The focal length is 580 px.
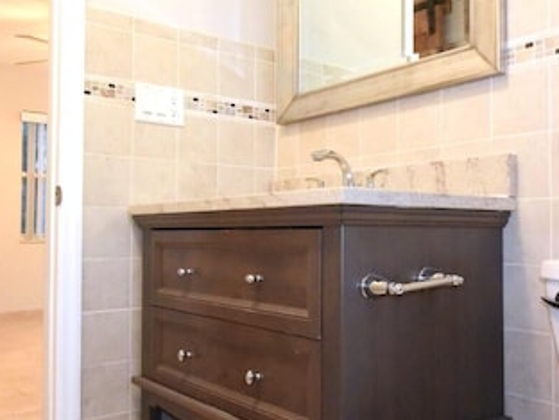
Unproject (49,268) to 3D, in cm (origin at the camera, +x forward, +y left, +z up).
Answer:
(166, 66, -17)

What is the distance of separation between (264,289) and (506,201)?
24.3 inches

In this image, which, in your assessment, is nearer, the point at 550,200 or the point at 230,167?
the point at 550,200

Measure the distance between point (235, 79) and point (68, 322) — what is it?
37.6 inches

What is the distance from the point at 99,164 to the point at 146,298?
42cm

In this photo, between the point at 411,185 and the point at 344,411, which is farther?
the point at 411,185

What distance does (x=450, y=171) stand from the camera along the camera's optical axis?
4.92ft

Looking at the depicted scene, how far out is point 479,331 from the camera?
4.27 feet

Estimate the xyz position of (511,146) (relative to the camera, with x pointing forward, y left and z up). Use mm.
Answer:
(1404, -572, 157)

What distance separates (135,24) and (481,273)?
1238 mm

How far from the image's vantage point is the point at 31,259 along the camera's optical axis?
5.71 meters

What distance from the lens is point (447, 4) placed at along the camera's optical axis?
1560mm

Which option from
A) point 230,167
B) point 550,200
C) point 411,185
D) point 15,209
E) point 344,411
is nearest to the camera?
point 344,411

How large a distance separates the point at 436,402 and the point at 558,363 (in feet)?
1.06

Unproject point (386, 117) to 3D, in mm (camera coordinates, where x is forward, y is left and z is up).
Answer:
(1727, -322, 278)

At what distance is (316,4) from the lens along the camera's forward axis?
1.99 meters

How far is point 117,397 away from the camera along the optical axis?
67.3 inches

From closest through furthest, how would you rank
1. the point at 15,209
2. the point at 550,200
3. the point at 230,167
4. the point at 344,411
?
the point at 344,411 → the point at 550,200 → the point at 230,167 → the point at 15,209

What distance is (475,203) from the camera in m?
1.29

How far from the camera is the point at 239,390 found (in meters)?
1.31

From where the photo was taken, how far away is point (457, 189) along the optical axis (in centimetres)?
148

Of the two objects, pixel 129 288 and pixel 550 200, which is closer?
pixel 550 200

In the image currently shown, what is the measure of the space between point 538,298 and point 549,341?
99 millimetres
